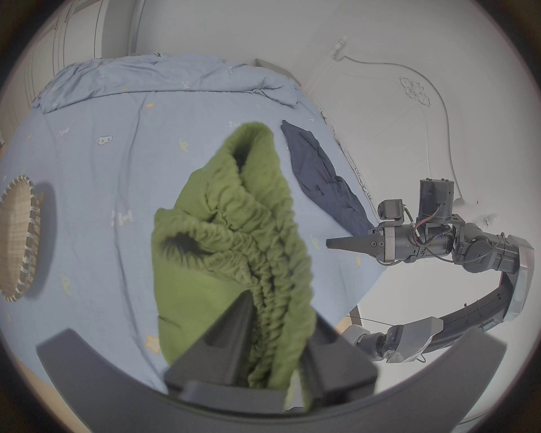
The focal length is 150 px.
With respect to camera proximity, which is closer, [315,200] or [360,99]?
[315,200]

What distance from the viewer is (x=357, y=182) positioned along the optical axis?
71.3cm

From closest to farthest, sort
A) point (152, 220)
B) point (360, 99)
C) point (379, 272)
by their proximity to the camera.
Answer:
point (152, 220) < point (379, 272) < point (360, 99)

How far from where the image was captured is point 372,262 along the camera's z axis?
51.4 centimetres

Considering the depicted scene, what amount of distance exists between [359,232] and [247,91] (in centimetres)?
82.9

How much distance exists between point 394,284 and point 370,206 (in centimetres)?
52.7

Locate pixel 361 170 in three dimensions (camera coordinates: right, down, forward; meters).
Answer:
(0.528, -0.270, 0.738)

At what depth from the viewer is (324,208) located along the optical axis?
18.72 inches

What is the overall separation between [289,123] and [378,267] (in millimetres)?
758

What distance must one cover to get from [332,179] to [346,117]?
0.585 metres

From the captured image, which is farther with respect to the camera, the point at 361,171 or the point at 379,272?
the point at 361,171

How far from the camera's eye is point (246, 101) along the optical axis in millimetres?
538

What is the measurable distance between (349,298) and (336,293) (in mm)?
66

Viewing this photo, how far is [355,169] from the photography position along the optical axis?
0.748 m

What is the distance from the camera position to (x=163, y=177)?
0.905ft

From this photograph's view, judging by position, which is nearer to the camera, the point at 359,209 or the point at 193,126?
the point at 193,126

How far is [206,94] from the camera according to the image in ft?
1.462

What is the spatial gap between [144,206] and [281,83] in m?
0.871

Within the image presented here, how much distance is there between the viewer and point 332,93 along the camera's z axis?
0.784 meters

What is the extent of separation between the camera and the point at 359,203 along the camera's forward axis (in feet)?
1.905

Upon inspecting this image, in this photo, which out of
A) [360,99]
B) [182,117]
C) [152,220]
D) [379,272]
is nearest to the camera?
[152,220]

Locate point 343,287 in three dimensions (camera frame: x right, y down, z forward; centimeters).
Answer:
(22.6, 22.0, 39.5)

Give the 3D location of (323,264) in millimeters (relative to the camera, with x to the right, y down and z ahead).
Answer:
(152, 136, 394)
